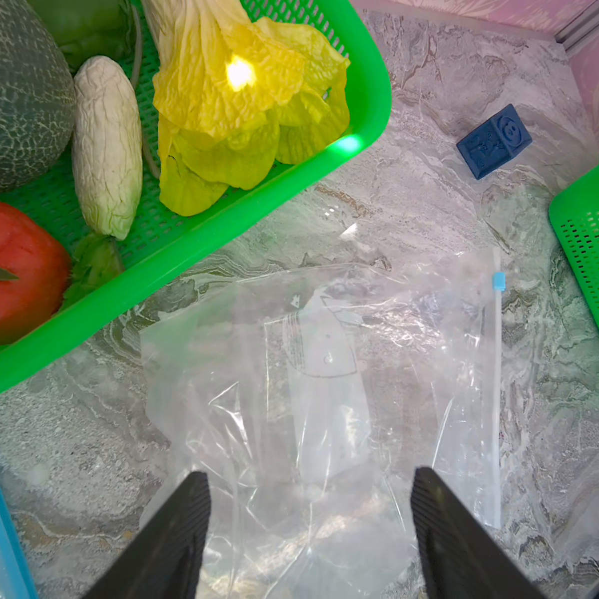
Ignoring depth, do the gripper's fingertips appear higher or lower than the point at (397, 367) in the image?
Lower
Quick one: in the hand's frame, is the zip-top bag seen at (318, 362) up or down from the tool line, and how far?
Down by 10.7 centimetres
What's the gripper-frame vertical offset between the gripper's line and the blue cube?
Up by 5.9 centimetres
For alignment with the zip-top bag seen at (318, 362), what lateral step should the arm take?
Right by 0.6 centimetres
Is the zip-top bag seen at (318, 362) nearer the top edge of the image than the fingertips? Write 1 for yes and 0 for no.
1
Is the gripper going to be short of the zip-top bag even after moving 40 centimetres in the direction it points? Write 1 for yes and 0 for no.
0
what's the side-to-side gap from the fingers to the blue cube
Right by 22.2 centimetres
